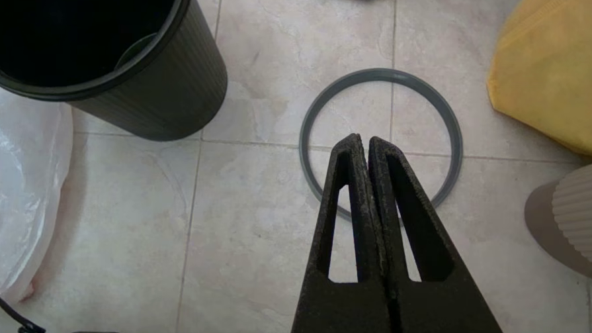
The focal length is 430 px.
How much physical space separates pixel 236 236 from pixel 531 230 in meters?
0.45

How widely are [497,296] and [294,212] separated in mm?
331

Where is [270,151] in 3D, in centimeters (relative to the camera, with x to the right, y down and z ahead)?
(-4.0, -2.3, 69.0)

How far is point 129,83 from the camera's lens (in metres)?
0.46

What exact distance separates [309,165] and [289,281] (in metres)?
0.18

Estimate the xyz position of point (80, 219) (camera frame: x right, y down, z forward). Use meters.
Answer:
(-0.336, 0.083, 0.693)

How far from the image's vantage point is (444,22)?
2.304 ft

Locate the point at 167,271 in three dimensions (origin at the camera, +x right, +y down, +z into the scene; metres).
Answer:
(-0.194, 0.160, 0.663)

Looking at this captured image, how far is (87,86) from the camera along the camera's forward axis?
0.44m

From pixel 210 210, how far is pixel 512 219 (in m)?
0.47

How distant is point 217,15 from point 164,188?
0.31m

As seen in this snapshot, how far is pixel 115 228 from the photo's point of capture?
2.245 ft

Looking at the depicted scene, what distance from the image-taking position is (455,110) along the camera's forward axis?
0.67 meters

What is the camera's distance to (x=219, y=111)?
71.3 centimetres

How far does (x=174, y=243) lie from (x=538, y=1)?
0.63 m

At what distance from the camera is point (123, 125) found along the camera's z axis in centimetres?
59.7

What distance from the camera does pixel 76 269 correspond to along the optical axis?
676mm

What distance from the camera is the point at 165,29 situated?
44.6 cm
